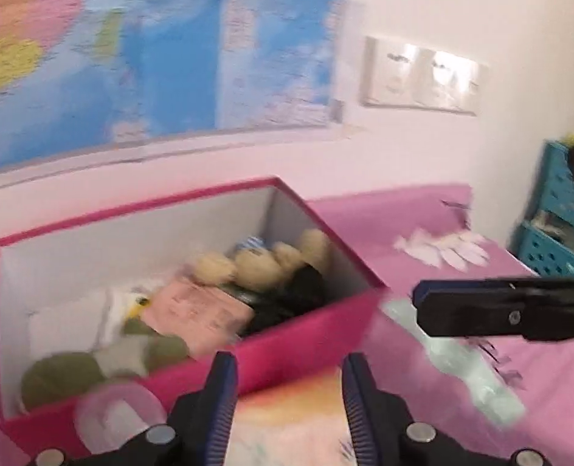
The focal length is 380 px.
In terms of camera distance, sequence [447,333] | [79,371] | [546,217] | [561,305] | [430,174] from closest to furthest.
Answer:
[561,305] < [447,333] < [79,371] < [430,174] < [546,217]

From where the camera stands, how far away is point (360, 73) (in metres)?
0.403

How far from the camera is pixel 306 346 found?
9.72 inches

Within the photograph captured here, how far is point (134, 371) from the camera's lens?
20.3 cm

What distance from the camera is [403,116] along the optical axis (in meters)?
0.466

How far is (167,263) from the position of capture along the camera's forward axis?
0.363m

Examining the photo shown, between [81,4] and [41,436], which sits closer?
[41,436]

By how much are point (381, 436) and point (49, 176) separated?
0.343 m

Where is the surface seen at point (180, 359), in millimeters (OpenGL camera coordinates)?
(-65, -76, -210)

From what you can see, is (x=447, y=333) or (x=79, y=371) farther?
(x=79, y=371)

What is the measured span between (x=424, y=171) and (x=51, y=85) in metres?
0.499

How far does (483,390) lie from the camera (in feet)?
0.967

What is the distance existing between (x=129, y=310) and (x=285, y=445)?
0.193m

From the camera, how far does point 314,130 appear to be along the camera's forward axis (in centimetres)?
41.6

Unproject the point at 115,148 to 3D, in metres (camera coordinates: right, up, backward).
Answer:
(-0.158, 0.081, -0.316)

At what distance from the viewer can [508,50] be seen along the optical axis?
0.493 metres

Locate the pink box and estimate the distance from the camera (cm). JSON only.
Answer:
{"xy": [304, 341], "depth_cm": 24.1}

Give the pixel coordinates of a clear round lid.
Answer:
(118, 414)

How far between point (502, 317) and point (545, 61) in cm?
72.5
